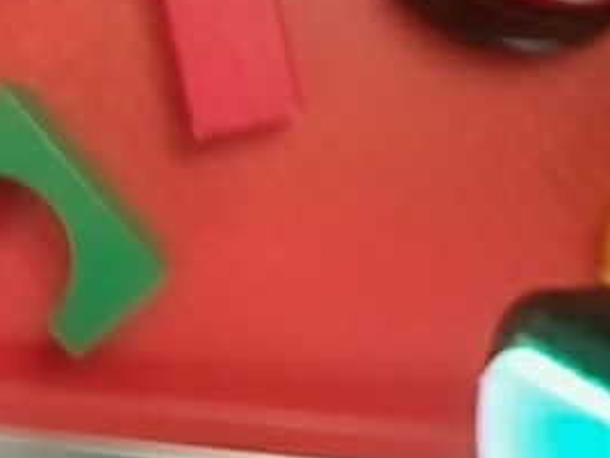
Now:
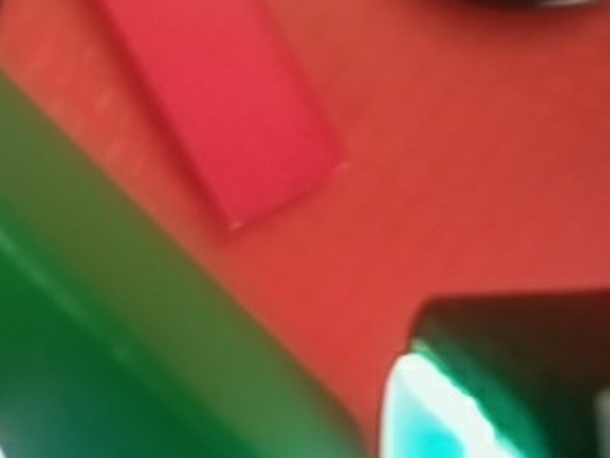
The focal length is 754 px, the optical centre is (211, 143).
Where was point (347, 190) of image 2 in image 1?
[292, 150]
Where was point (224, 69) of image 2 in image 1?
[223, 11]
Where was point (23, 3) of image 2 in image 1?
out of view
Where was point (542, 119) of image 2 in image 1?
[466, 143]
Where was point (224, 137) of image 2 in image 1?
[206, 65]
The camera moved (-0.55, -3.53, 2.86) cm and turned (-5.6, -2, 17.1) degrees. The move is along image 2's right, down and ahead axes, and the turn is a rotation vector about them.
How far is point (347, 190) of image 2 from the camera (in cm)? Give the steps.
Match in image 1: (292, 150)
Lens distortion: small
With the camera's turn undone = (292, 150) rotated by (5.6, 2, -17.1) degrees = (306, 49)
Shift in y = 49 - 190 = -141 px
Pixels from centre = 49 - 143 = -94 px
Depth = (focal length * move down - pixels from centre * move ahead) / shift = (754 * (-3.53) - (-94) * 2.86) / (-141) = (-2661.62 - (-268.84)) / (-141) = -2392.78 / (-141) = 17.0 cm
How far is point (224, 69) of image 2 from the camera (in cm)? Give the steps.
Match in image 1: (223, 11)
Lens distortion: small
With the camera's turn undone = (223, 11) rotated by (5.6, 2, -17.1) degrees = (198, -67)
Shift in y = -67 - 69 = -136 px
Pixels from centre = -67 - 143 = -210 px
Depth = (focal length * move down - pixels from centre * move ahead) / shift = (754 * (-3.53) - (-210) * 2.86) / (-136) = (-2661.62 - (-600.6)) / (-136) = -2061.02 / (-136) = 15.2 cm
